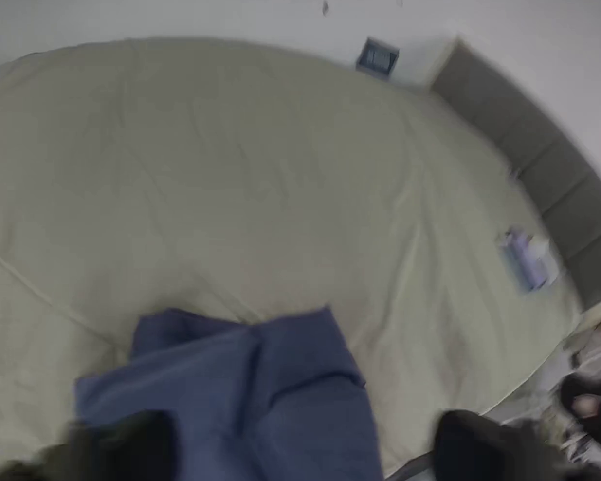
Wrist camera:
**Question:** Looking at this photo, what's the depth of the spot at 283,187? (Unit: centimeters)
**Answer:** 43.8 cm

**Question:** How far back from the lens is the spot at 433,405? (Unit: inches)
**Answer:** 12.1 in

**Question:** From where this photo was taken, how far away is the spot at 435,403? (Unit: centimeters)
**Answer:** 31.2 cm

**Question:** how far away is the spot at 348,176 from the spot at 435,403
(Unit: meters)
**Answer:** 0.438 m

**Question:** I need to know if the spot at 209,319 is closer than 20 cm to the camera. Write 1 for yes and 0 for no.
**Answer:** 0

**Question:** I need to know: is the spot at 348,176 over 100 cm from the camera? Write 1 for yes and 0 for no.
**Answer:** 0

